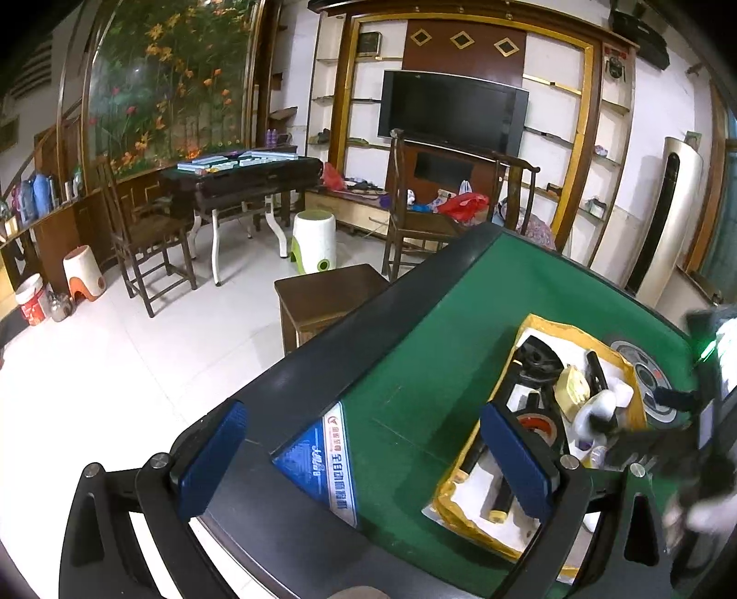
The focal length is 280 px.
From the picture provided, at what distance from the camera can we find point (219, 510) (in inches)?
5.09

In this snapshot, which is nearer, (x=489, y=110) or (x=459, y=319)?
(x=459, y=319)

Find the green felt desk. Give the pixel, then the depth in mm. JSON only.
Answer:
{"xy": [414, 349], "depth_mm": 288}

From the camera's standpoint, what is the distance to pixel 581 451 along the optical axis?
186 mm

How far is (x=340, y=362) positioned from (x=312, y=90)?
10.340 ft

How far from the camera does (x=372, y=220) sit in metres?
2.272

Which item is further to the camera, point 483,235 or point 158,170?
point 158,170

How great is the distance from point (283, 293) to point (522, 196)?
82.66 inches

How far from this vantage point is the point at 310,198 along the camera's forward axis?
2.505m

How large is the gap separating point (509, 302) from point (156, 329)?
1.575 meters

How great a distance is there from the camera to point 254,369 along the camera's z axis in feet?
3.732

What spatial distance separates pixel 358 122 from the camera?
7.595 feet

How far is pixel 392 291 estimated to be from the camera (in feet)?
1.193

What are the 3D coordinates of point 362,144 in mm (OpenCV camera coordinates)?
(-15, -1706, 2419)

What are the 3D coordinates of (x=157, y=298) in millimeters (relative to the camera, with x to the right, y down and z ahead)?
(-1290, -119, 1421)

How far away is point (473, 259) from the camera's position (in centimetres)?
50.3

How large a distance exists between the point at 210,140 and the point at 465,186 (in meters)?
2.505

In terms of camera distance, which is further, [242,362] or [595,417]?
[242,362]
